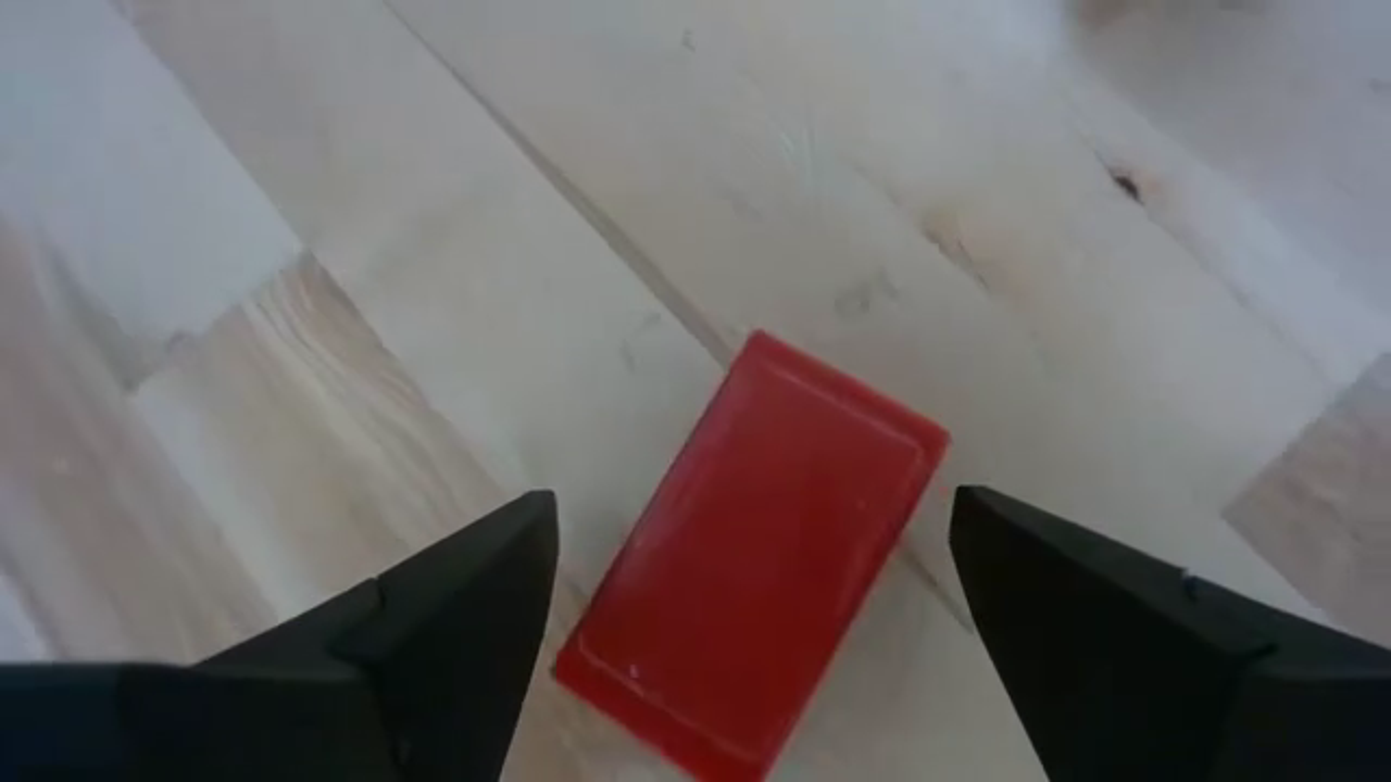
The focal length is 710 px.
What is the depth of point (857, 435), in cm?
10.6
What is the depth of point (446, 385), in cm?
13.0
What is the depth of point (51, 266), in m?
0.14
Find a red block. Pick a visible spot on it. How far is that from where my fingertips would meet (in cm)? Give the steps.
Where the fingertips would meet: pixel (765, 521), depth ≈ 11.0 cm
Red block: pixel (707, 633), depth ≈ 10.1 cm
Ahead = object depth − fingertip depth = 10.1 − 11.0 = -0.9 cm
Right of the fingertips ≈ -0.9 cm
Down from the fingertips ≈ 1.5 cm
Distance = √(ahead² + right² + down²) = √((-0.9)² + (-0.9)² + 1.5²) = 2.0 cm
